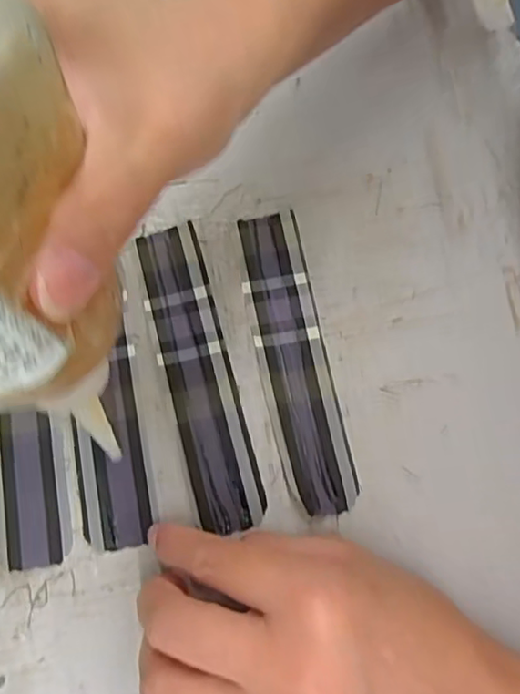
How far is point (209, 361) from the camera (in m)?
0.272
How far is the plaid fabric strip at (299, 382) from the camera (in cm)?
27.7
